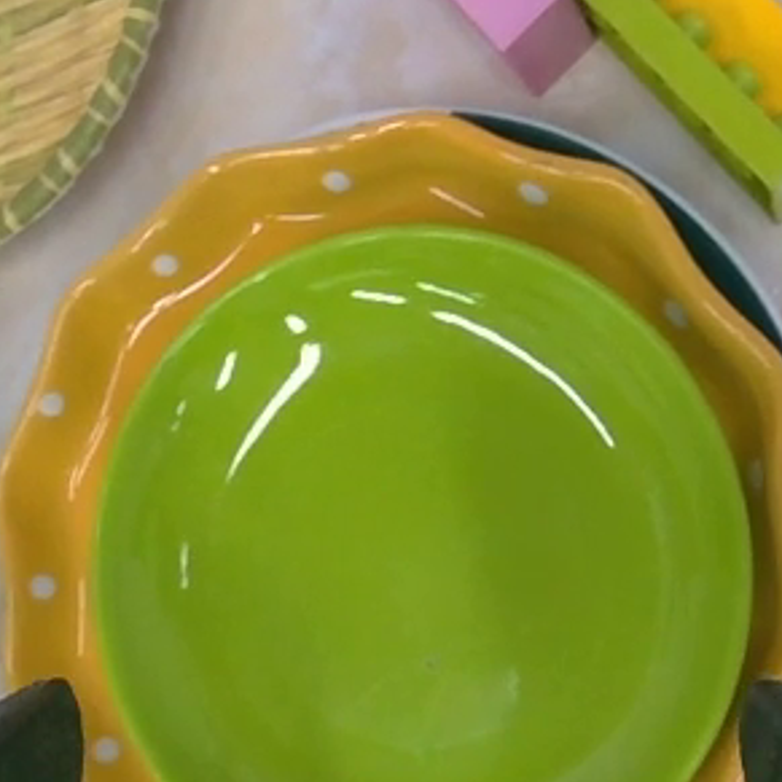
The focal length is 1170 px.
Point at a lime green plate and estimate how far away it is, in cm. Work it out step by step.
Location: (420, 546)
Opposite edges: (140, 743), (705, 404)
Span in pixels = √((705 − 140)² + (743 − 404)²) = 659 px
True span ≈ 14.9 cm
Depth = focal length × true span / span in pixels = 1170 × 14.9 / 659 = 26.5 cm
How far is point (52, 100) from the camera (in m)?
0.311
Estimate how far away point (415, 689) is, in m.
0.265
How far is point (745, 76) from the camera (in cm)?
24.1
